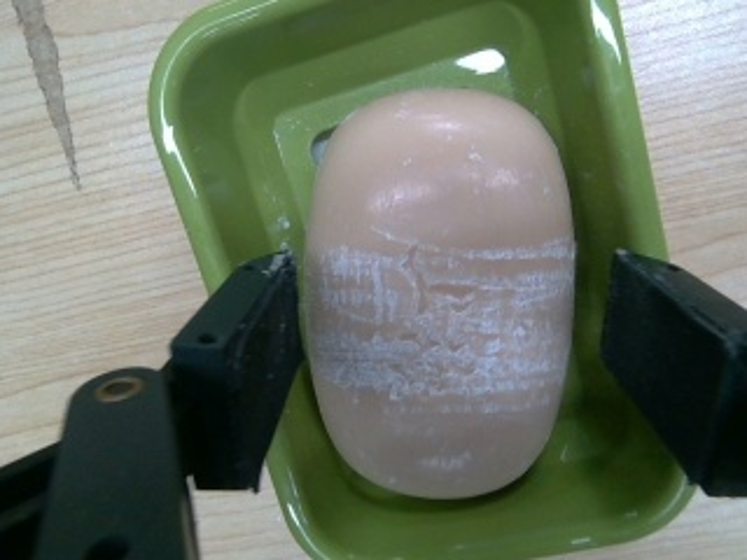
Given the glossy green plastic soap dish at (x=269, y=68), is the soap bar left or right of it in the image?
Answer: right
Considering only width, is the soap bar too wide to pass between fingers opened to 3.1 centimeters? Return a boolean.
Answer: True
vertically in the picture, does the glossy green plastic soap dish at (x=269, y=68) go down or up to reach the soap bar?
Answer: down
